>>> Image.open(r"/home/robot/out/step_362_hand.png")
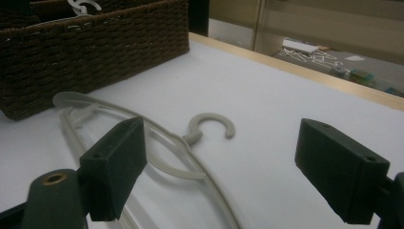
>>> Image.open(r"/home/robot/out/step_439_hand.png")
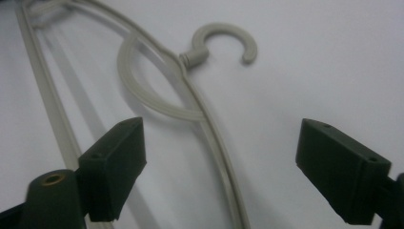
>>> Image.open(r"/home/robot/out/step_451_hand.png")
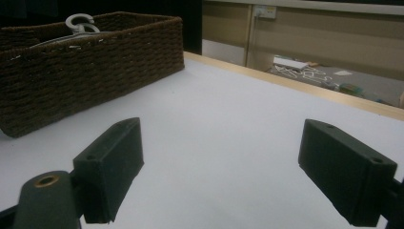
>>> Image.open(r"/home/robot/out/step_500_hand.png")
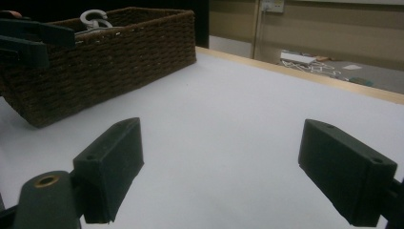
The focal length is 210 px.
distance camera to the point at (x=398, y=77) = 1867 millimetres
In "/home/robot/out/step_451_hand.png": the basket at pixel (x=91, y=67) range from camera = 360 millimetres
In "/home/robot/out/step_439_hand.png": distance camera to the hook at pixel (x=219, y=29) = 215 millimetres
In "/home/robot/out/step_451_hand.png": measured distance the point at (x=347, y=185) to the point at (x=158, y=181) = 210 millimetres
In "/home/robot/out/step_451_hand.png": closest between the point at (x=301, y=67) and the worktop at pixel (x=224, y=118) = the worktop at pixel (x=224, y=118)
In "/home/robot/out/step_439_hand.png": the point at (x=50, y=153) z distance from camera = 157 millimetres
